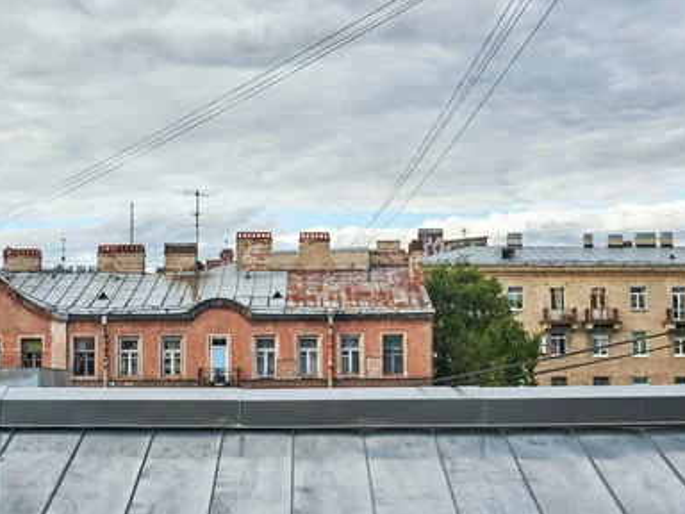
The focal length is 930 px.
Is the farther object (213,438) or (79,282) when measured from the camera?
(79,282)

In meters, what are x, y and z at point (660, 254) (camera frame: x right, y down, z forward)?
(16.64, -0.12, 49.50)

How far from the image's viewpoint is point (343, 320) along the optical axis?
31.5 metres

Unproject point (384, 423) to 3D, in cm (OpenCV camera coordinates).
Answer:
(33, 131, 730)

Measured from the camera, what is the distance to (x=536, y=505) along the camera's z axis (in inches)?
247

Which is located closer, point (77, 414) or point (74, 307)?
point (77, 414)

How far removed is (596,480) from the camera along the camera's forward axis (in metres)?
6.63

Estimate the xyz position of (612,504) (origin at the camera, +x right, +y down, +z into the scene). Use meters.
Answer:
(1.82, 1.67, 6.32)

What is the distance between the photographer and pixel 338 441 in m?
7.14

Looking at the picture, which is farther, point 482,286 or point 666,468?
point 482,286

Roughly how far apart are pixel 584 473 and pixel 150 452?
10.4 feet

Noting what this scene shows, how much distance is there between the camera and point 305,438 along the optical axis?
7185mm

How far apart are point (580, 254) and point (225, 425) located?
44.0m

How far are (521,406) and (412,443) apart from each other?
37.6 inches

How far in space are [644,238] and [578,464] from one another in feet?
153

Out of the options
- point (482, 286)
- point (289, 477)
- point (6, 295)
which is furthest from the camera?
point (482, 286)

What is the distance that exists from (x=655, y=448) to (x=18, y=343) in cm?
2769

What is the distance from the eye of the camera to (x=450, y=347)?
128 feet

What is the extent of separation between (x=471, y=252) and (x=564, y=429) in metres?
41.9

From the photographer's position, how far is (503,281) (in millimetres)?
46351

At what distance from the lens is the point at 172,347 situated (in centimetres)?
3166

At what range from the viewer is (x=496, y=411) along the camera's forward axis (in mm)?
7402

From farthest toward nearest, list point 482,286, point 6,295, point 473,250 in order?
point 473,250 > point 482,286 > point 6,295
